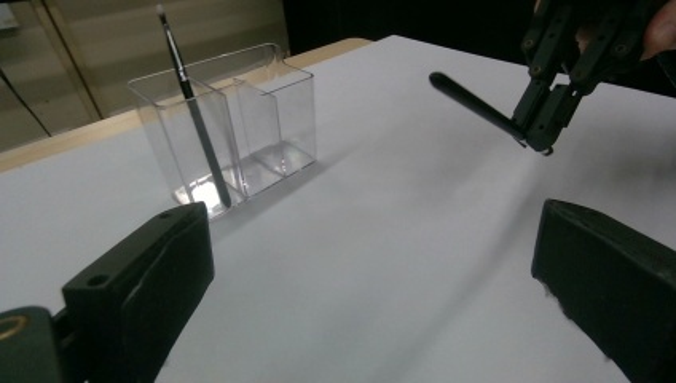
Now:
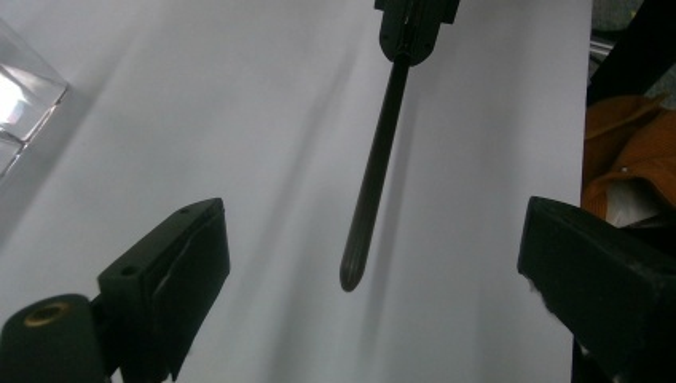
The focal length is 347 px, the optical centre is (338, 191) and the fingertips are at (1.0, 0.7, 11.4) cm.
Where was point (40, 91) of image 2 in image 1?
[303, 158]
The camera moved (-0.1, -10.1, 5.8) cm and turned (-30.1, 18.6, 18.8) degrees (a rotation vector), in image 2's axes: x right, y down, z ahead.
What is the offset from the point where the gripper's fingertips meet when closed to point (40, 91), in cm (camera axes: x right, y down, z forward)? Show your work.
In image 1: (303, 158)
Lens distortion: small
With the camera's turn undone = (303, 158) rotated by (30.1, -18.6, -18.8) degrees = (108, -29)
Disparity in y = -29 - 91 = -120 px
Pixels from centre = -29 - 191 = -220 px
Depth = (focal length * move down - pixels from centre * move ahead) / disparity = (347 * (-10.1) - (-220) * 5.8) / (-120) = (-3504.7 - (-1276)) / (-120) = -2228.7 / (-120) = 18.6 cm
Right of the camera ~ -16.2 cm
Down from the camera ~ -5.4 cm
Offset = (right, down, depth) - fingertips = (-16.2, -5.4, 18.6) - (1.0, 0.7, 11.4) = (-17.2, -6.1, 7.2) cm
Between the fingers? no
